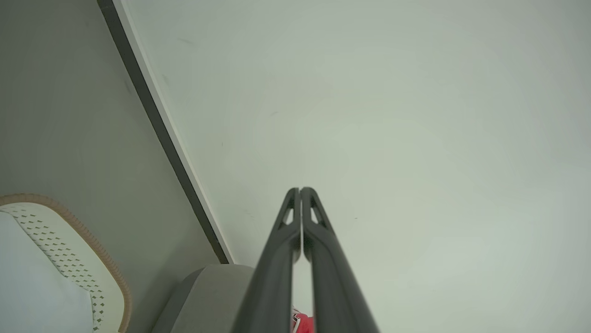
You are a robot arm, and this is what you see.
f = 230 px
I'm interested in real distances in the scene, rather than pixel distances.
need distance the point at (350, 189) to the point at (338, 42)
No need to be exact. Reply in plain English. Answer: Measured point to point, the point at (350, 189) and the point at (338, 42) are 432 mm apart.
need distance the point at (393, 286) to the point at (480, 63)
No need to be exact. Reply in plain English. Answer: Measured point to point, the point at (393, 286) and the point at (480, 63) are 914 mm apart.
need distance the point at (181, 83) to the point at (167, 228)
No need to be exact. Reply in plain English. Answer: Measured point to point, the point at (181, 83) and the point at (167, 228) are 446 mm apart.
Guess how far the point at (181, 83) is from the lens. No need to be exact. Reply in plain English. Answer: The estimated depth of the point at (181, 83) from the camera is 604 mm.
